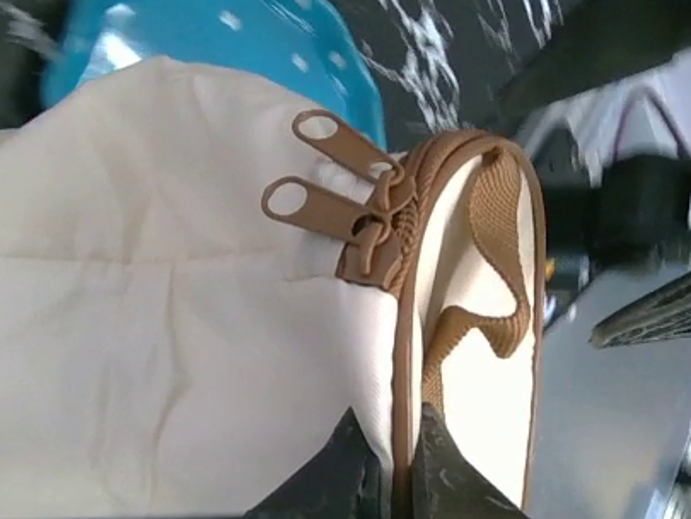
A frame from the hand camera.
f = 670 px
Q1. In this picture, how far from the camera is the spot at pixel 273,77?
A1. Estimated at 38.7 cm.

Q2. i need the depth for the spot at pixel 164,16
A2. Depth: 34.5 cm.

Q3. Please determine how far apart the spot at pixel 169,29 and the spot at pixel 656,62 are.
A3. I'd say 23.1 cm.

Q4. Which is nearer to the camera, would you say: the spot at pixel 169,29 or the spot at pixel 425,494?
A4. Looks like the spot at pixel 425,494.

